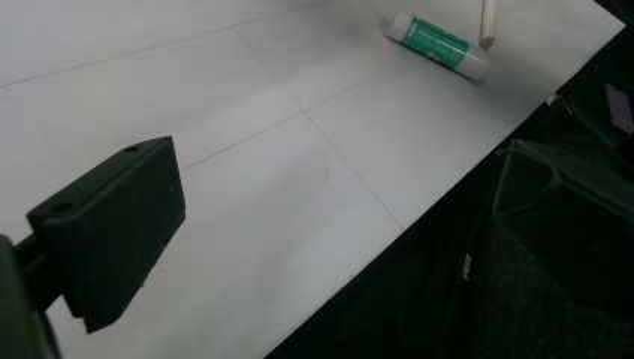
**Range to the glue stick near column 413, row 32? (in m)**
Roughly 0.284 metres.

**wondering how long the glue stick near column 413, row 32 is
(in m)**
Roughly 0.095 metres.

**So how far is the white stick near column 488, row 32 from the glue stick near column 413, row 32? (in m)**
Roughly 0.116 metres.

